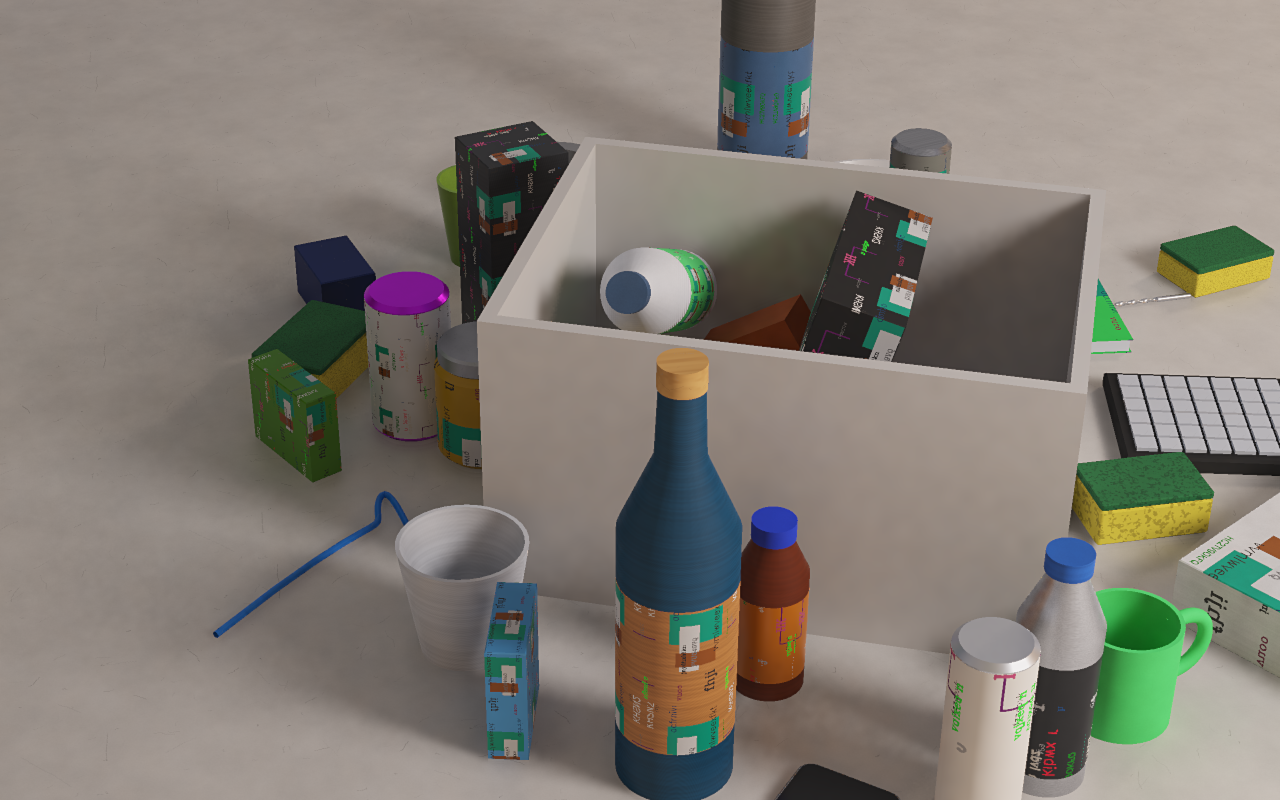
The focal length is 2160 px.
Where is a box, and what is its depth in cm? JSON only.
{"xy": [869, 282], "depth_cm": 151.8}
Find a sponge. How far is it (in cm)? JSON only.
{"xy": [1215, 261], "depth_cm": 192.4}
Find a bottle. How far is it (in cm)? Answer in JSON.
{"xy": [1063, 667], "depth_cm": 131.3}
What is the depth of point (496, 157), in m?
1.734
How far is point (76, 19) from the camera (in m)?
2.469
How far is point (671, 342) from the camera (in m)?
1.414
